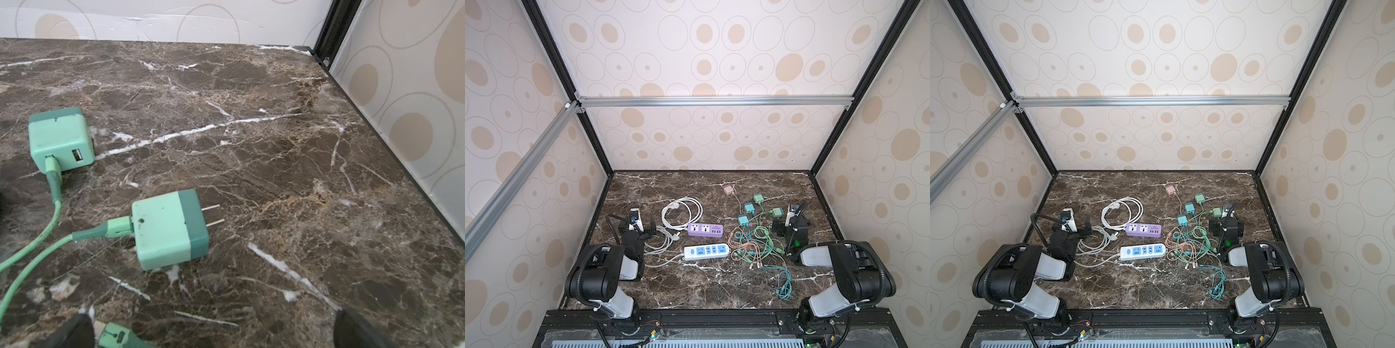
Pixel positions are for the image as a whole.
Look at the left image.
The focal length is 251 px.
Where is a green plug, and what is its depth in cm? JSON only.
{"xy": [167, 231], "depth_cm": 15.6}
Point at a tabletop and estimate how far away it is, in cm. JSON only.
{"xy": [283, 146], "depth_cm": 25.3}
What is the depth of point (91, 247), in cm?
17.2
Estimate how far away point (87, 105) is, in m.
0.257
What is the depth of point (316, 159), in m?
0.247
